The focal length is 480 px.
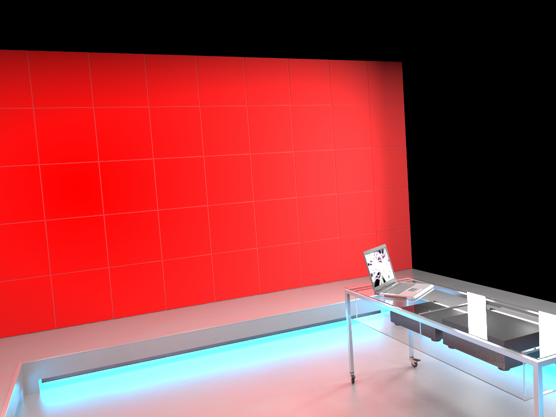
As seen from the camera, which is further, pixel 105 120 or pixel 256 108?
pixel 256 108

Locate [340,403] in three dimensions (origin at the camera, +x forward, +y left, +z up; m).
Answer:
(3.15, -0.41, -1.27)

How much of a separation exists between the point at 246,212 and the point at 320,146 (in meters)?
1.13

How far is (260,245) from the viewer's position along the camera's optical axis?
513cm

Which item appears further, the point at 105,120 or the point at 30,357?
the point at 105,120

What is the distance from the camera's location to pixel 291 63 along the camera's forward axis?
5193mm

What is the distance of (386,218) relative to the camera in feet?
18.8

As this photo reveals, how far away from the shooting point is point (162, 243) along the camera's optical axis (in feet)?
15.5

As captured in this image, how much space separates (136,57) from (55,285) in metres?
2.25

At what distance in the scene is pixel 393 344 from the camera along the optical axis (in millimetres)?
4120

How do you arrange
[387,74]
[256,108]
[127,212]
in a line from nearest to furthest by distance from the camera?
1. [127,212]
2. [256,108]
3. [387,74]

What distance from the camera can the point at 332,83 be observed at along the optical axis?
539 cm

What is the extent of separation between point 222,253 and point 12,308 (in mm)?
1959

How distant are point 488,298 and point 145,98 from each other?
3.46 metres

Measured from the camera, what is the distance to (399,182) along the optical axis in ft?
19.0

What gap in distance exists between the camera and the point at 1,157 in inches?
164

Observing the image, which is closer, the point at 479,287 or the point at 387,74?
the point at 479,287

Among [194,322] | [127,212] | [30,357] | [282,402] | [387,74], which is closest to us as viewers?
[282,402]

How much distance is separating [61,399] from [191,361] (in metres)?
1.02

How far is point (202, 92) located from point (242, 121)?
50cm

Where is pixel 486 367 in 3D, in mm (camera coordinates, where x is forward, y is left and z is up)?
(2416, -1048, -800)

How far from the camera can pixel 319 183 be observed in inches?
212

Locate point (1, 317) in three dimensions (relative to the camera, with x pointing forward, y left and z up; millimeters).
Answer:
(4227, 2424, -956)
